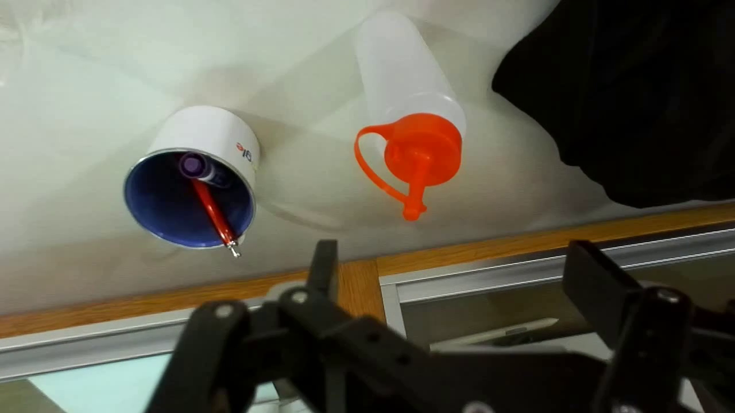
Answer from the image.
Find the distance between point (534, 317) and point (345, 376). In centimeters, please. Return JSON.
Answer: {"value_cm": 37.6}
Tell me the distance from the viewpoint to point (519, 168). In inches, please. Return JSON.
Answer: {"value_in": 17.5}
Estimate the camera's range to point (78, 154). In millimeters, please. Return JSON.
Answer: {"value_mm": 384}
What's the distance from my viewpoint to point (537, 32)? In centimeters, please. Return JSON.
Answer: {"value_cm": 34.7}
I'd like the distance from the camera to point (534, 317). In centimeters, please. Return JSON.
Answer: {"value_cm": 42.4}
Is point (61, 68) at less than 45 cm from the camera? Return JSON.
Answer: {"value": true}
